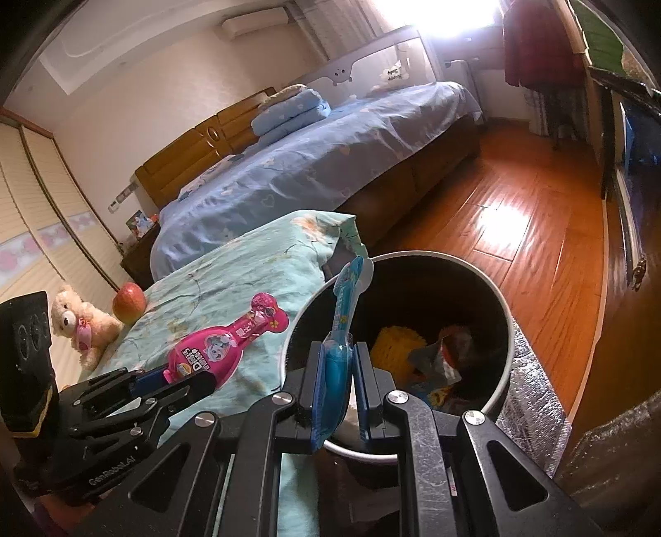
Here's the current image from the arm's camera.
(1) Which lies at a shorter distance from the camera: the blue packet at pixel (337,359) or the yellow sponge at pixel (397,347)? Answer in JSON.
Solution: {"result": "blue packet"}
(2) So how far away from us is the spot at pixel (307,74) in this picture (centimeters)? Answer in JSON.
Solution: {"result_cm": 179.9}
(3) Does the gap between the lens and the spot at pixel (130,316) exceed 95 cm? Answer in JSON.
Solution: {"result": false}
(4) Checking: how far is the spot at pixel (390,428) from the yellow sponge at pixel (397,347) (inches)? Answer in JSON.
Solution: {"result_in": 7.5}
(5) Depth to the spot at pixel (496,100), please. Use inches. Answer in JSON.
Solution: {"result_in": 54.5}
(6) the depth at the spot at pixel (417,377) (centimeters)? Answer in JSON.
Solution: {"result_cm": 24.8}
